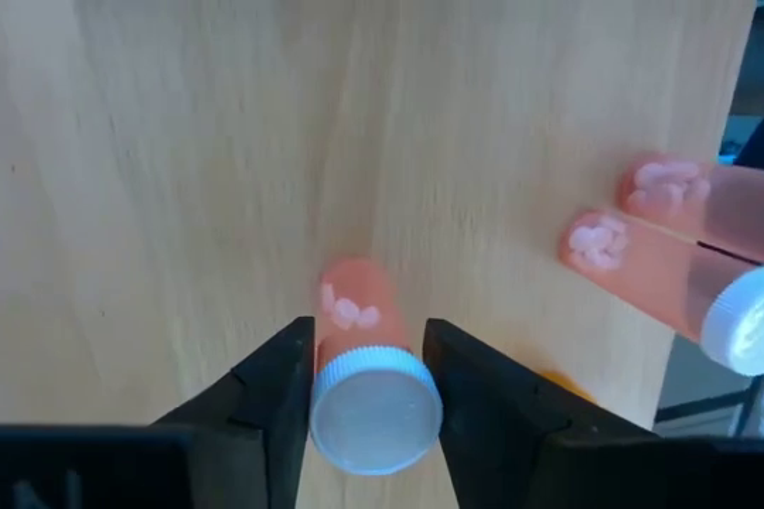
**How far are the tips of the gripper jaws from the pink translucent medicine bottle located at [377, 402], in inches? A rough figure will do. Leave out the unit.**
1

